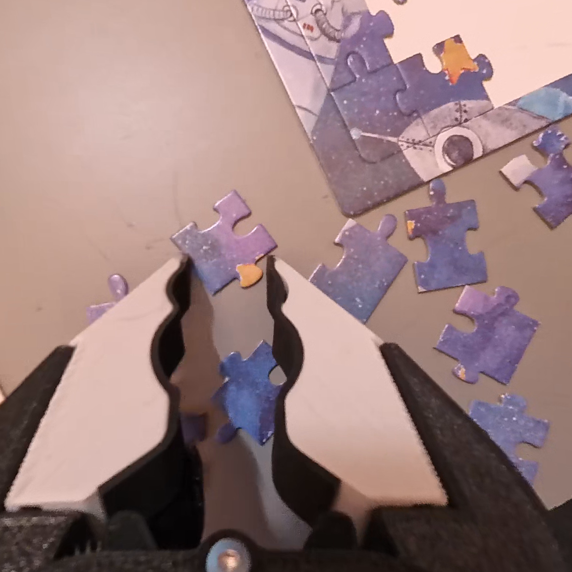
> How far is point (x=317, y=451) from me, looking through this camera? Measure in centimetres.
7.0 cm
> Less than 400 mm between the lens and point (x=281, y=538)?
yes
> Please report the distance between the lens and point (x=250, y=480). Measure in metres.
0.150 m
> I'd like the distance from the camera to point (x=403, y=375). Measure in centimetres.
8.9 cm
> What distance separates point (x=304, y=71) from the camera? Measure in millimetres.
160 mm
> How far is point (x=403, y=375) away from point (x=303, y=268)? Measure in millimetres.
76 mm
